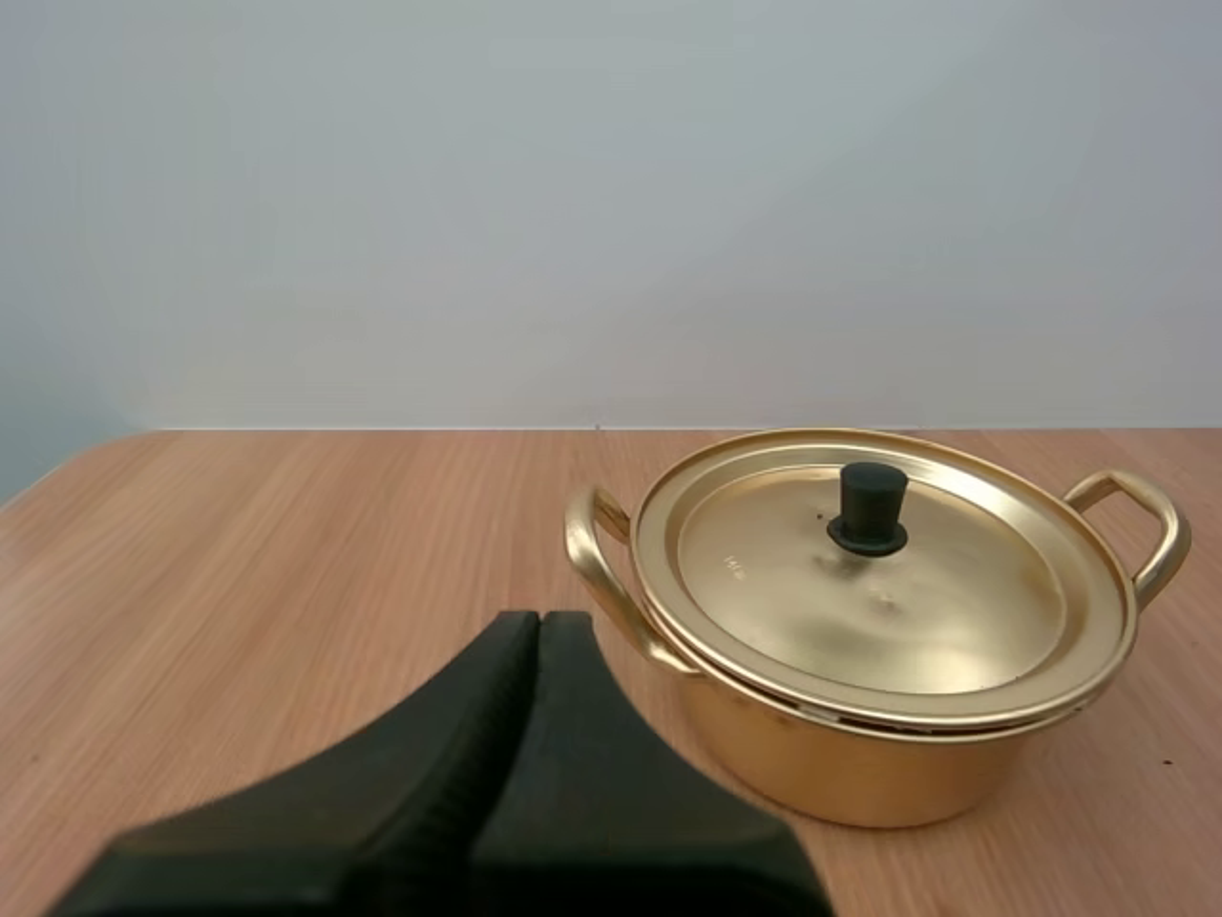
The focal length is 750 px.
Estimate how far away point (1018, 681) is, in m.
0.214
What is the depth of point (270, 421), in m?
0.512
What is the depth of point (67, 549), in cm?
38.6
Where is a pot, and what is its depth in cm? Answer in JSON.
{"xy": [875, 610], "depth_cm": 23.6}
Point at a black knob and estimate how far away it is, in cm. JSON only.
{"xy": [867, 530], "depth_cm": 25.6}
